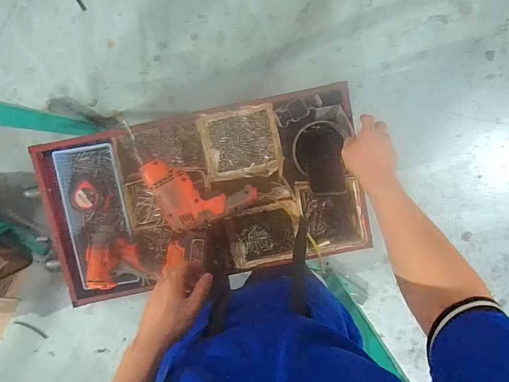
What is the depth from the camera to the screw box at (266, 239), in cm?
68.7
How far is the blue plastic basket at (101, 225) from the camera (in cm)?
69.4
